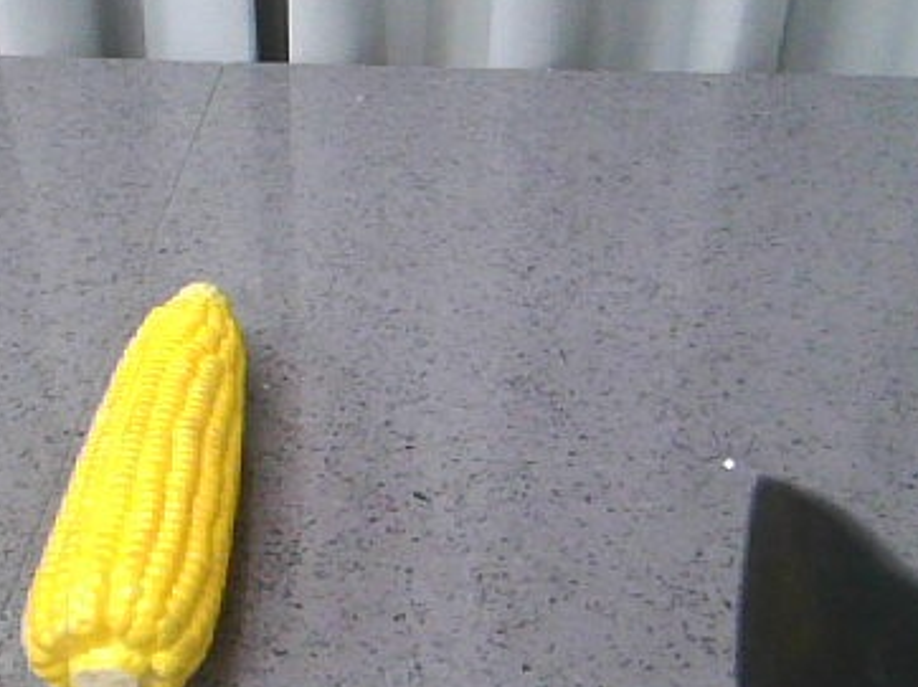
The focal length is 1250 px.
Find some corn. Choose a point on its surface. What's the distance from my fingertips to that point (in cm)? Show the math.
Where the fingertips would meet: at (368, 622), depth ≈ 11.7 cm
Corn: at (122, 612), depth ≈ 32.2 cm
Ahead = object depth - fingertip depth = 32.2 - 11.7 = 20.5 cm
Right of the fingertips ≈ -5.8 cm
Down from the fingertips ≈ 5.3 cm
Total distance = √(ahead² + right² + down²) = √(20.5² + (-5.8)² + 5.3²) = 22.0 cm
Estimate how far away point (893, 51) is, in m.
0.705
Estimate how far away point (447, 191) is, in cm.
59.4
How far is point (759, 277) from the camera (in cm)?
52.7
